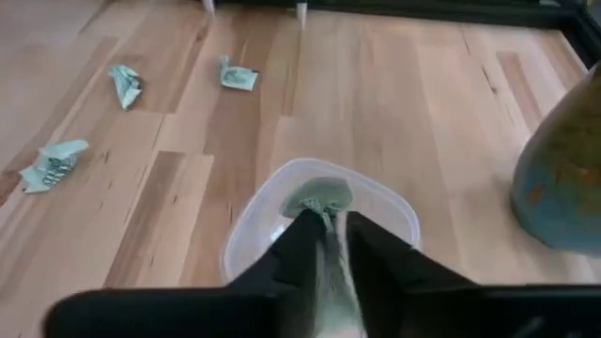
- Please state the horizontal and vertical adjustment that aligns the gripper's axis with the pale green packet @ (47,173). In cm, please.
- 19.8cm to the left, 2.4cm down.
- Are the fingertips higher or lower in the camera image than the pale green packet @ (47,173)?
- Lower.
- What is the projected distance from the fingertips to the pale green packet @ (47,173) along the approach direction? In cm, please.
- 10.7cm.
